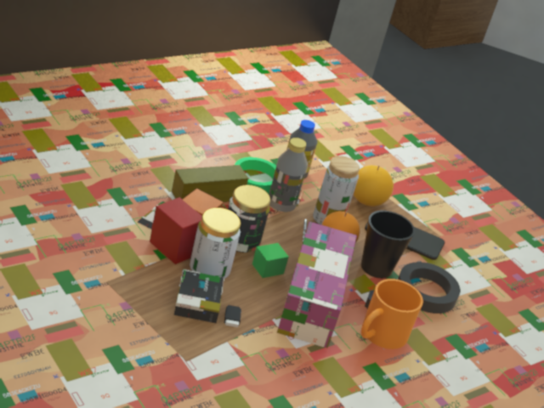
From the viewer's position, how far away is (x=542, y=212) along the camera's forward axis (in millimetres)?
3639

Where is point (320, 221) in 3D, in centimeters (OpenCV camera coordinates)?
(9.2, 3.3, 181.4)

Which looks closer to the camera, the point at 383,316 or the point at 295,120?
the point at 383,316

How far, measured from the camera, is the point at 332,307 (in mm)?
1509

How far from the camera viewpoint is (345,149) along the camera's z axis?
2.074 meters

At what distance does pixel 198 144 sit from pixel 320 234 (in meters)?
0.421

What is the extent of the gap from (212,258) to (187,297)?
89mm

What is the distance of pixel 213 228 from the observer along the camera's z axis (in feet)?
5.133

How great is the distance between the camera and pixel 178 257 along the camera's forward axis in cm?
163.4

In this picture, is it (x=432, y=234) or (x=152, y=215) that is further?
(x=432, y=234)

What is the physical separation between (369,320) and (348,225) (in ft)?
0.822

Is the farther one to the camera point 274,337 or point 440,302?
point 440,302

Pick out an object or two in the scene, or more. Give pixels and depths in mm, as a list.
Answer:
- jar [337, 187]: 1764 mm
- cup [383, 247]: 1682 mm

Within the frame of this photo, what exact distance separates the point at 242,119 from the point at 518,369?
0.808 m

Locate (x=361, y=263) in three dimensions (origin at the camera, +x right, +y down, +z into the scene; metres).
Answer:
(0.162, 0.106, 1.745)

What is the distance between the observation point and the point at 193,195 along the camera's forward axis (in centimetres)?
171.7

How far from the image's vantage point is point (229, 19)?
7.454 feet

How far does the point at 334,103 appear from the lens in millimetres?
2231
